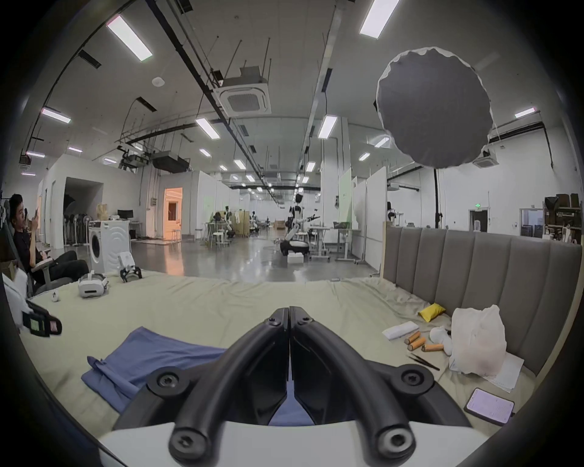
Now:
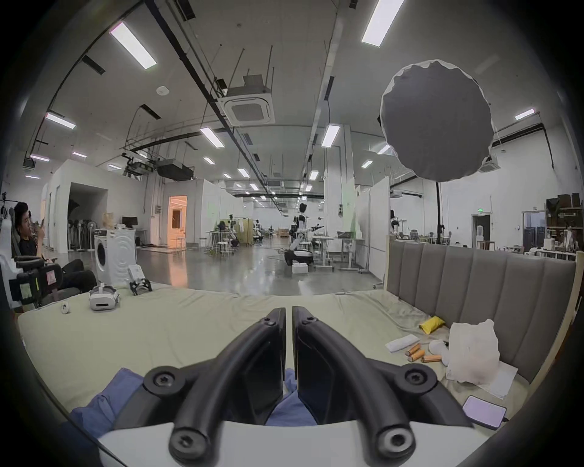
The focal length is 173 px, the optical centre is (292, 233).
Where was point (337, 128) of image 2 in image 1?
[334, 119]
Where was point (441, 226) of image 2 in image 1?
[439, 215]
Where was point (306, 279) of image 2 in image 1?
[301, 269]
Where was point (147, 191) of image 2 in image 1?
[143, 184]
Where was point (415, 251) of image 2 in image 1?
[413, 236]
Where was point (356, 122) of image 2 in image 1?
[354, 114]
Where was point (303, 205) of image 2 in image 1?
[299, 196]
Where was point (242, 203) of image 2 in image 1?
[239, 195]
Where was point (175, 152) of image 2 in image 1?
[170, 144]
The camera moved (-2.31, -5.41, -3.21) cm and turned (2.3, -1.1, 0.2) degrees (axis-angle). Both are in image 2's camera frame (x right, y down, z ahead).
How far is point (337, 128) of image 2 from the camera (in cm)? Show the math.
Same point in image 1: (334, 119)
Lens distortion: too large to triangulate
Depth by eye ≈ 362.1 cm
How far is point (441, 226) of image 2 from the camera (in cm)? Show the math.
Same point in image 1: (439, 215)
Lens distortion: too large to triangulate
Depth by eye ≈ 108.1 cm
